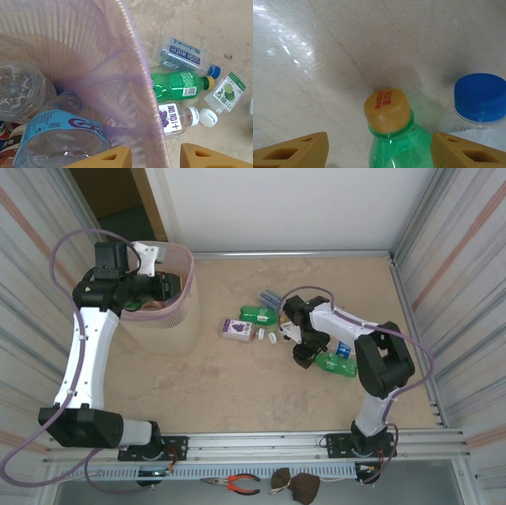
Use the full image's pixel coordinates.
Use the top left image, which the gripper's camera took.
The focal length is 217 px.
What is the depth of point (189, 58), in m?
0.468
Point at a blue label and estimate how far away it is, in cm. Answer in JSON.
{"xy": [53, 121], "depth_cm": 17.2}
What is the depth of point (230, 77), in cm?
50.8
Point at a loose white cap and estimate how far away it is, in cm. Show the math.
Position in the image: (209, 117)
Edge pixels: (199, 112), (216, 123)
Apparent span = sqrt((216 - 199)**2 + (123 - 112)**2) = 20 px
Physical span ~ 4.1 cm
Depth = focal length * physical span / apparent span = 217 * 4.1 / 20 = 44.5 cm
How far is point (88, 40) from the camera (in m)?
0.190
